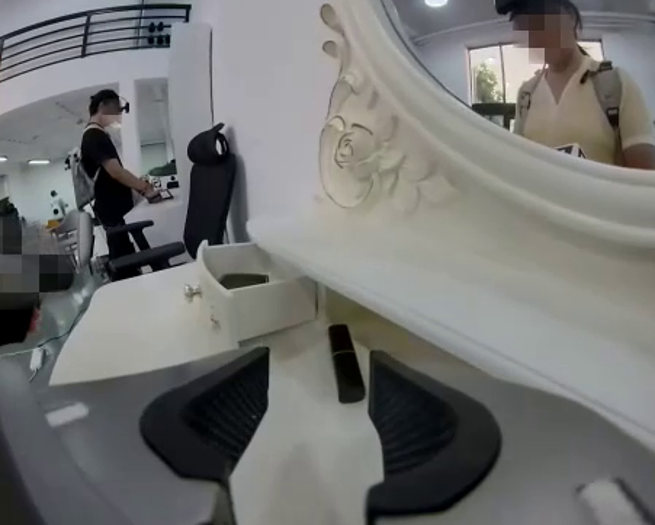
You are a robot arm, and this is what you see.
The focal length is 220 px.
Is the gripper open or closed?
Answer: It's open.
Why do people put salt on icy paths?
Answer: Salt lowers the freezing point of water, which helps the ice melt.
Which lies at the greater depth: the spot at pixel (381, 297) or the spot at (347, 359)?
Answer: the spot at (347, 359)
Which is closer: the spot at pixel (201, 210), the spot at pixel (156, 357)?
Answer: the spot at pixel (156, 357)
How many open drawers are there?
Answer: There is one open drawer.
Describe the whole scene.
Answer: A gripper with two black ribbed fingers reaches over a white dressing table with an ornate mirror frame and an open drawer holding a dark item. A small dark object lies on the tabletop, and a person with a backpack shows in the mirror. Behind, another person stands near a black office chair in a bright room with a railing above.
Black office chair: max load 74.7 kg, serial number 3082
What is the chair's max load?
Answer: 74.7 kg
How far off is the spot at pixel (408, 416) from whoever took this picture?
Answer: 70 millimeters
